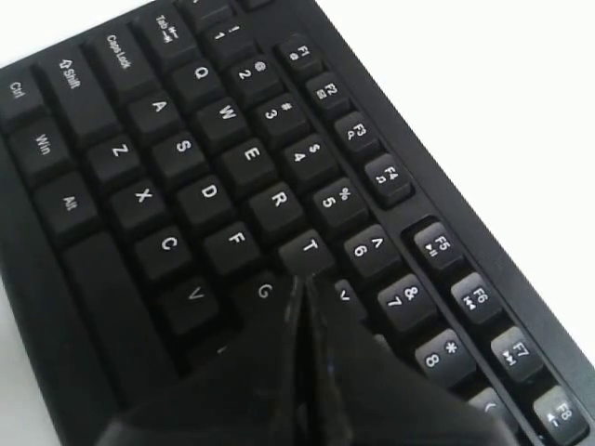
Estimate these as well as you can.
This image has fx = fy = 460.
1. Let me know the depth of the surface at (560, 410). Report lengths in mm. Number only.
128
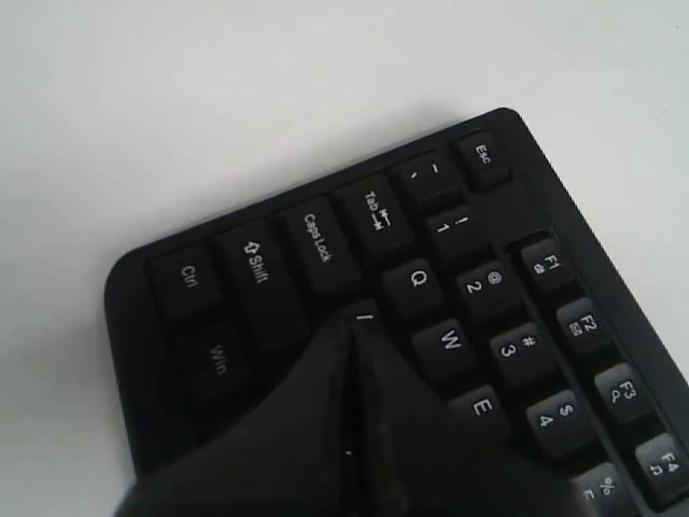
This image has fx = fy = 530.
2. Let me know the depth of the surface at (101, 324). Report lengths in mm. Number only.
157
